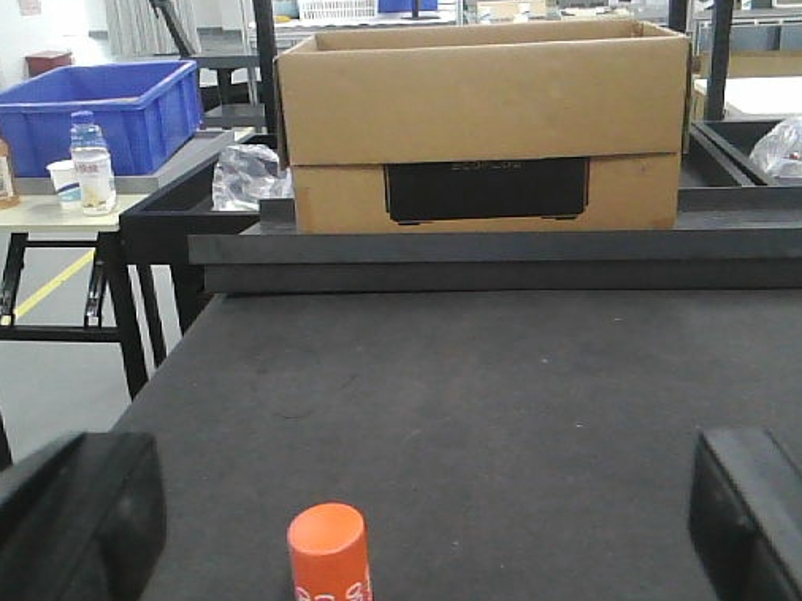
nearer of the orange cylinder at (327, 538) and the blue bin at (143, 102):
The orange cylinder
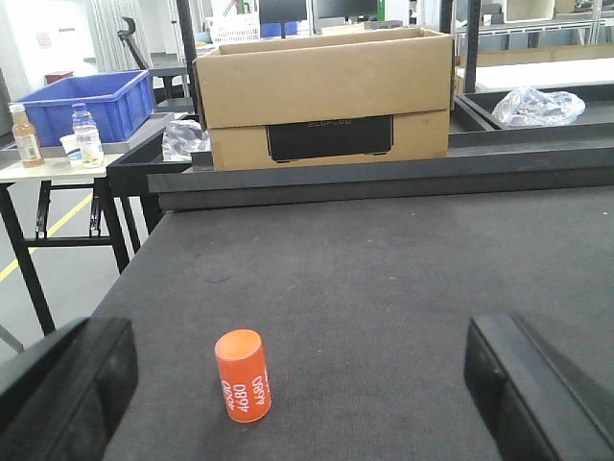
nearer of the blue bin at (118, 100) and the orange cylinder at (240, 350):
The orange cylinder
